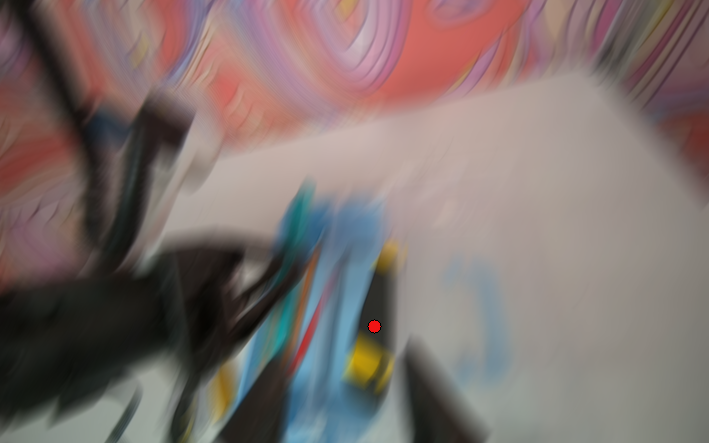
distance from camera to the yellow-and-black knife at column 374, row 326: 24.7 centimetres
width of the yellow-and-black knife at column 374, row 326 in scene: 3.6 centimetres
